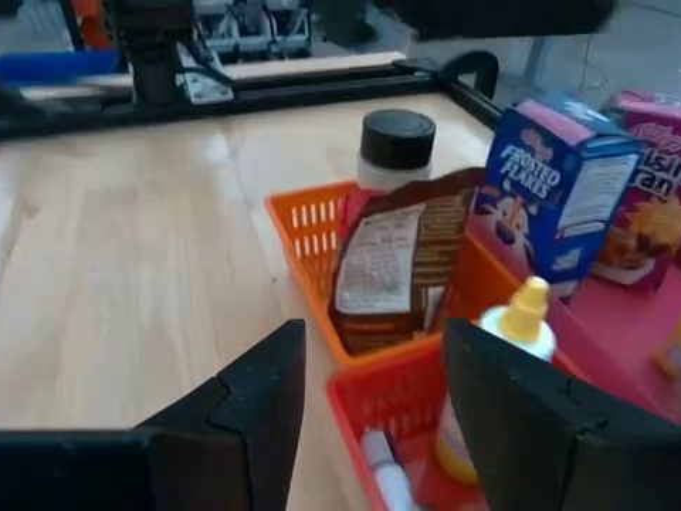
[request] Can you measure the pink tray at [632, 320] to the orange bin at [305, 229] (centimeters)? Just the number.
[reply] 23.2
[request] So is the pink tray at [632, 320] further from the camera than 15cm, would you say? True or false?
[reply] true
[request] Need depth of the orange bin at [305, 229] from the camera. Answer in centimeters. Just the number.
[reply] 33.4
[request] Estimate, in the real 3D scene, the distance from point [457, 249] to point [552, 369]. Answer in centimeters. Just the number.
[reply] 16.8
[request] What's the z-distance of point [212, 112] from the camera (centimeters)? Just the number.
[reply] 54.3
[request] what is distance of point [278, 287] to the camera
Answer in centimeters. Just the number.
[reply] 32.8
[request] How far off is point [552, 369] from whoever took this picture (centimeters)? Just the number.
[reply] 7.8
